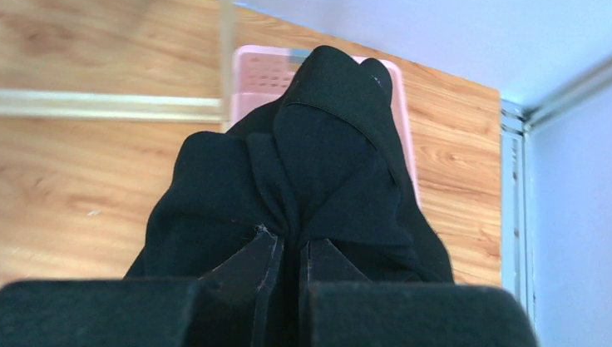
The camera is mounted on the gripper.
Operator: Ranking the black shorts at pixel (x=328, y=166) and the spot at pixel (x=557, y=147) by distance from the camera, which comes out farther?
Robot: The spot at pixel (x=557, y=147) is more distant.
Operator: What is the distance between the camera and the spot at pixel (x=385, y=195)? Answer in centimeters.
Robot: Close to 12.7 centimeters.
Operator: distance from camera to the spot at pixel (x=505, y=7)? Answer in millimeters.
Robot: The camera is 452 millimeters from the spot at pixel (x=505, y=7).
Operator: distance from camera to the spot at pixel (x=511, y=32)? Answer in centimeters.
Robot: Depth: 48.3 centimeters.
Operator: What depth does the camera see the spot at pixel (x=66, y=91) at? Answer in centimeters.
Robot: It's roughly 44.4 centimeters from the lens.
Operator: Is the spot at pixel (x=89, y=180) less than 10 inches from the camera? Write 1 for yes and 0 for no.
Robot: 0
